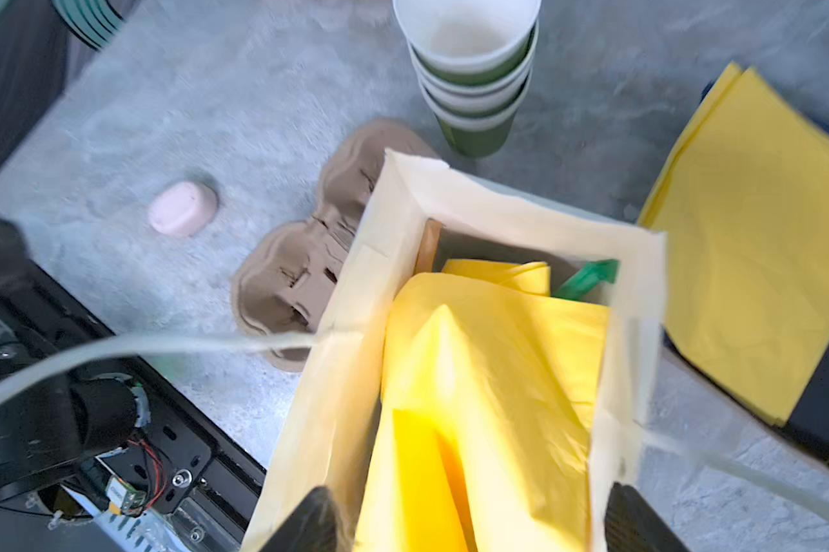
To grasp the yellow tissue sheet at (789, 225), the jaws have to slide right.
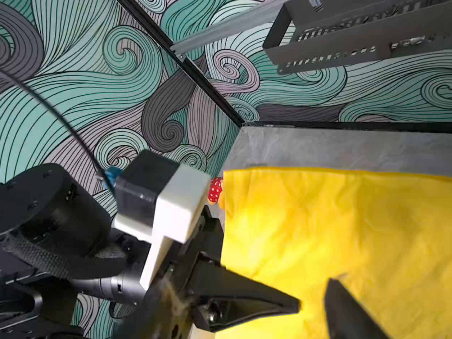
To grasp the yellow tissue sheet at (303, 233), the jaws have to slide right.
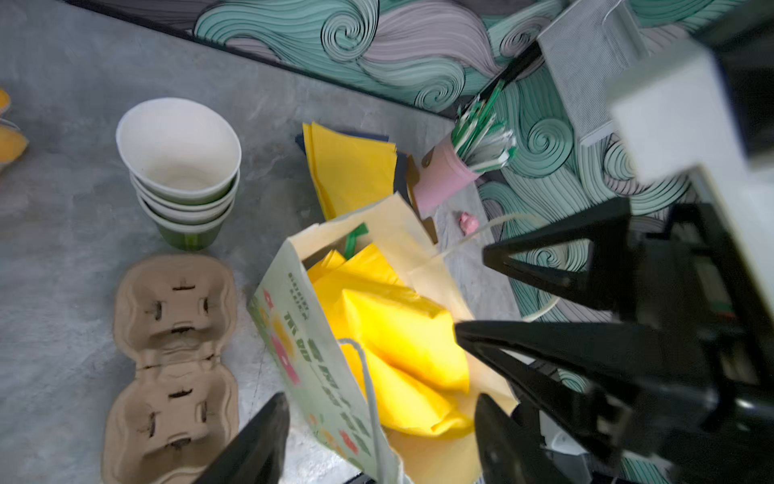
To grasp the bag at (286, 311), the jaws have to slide left.
